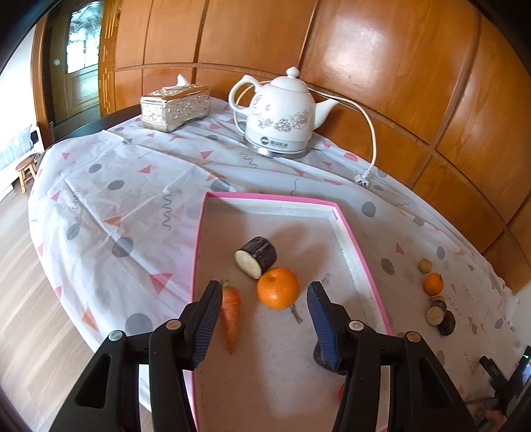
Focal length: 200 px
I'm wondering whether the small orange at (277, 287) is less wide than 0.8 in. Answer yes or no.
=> no
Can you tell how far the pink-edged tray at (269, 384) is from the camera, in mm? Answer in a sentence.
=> Seen from the camera, the pink-edged tray at (269, 384) lies at a depth of 141 mm.
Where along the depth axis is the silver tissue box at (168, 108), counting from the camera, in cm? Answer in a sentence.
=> The camera is separated from the silver tissue box at (168, 108) by 38.1 cm.
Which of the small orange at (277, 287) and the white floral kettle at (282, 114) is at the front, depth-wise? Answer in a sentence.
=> From the camera's viewpoint, the closer of the small orange at (277, 287) and the white floral kettle at (282, 114) is the small orange.
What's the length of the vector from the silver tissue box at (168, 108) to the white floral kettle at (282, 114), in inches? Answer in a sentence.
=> The actual distance between the silver tissue box at (168, 108) and the white floral kettle at (282, 114) is close to 10.7 in.
